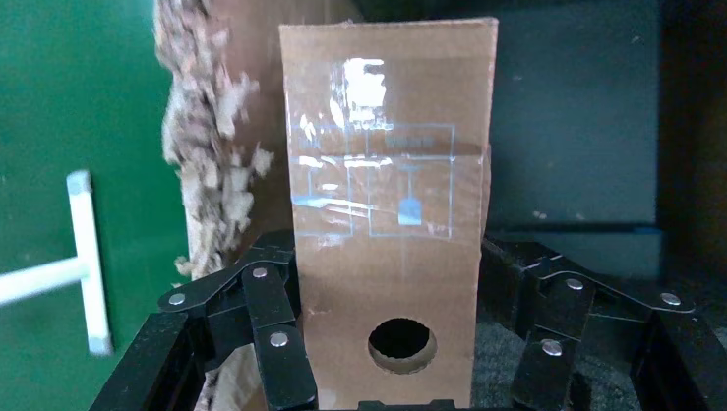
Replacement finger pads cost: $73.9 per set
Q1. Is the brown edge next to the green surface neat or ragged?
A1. It is ragged, with torn, fluffy bits along it.

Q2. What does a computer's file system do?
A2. It organizes how files are stored and found on a storage device.

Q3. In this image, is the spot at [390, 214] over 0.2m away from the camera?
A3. nope

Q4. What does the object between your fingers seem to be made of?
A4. It seems to be made of brown cardboard.

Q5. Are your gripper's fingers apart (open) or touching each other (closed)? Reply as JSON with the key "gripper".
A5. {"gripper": "open"}

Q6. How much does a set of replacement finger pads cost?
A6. $73.9 per set

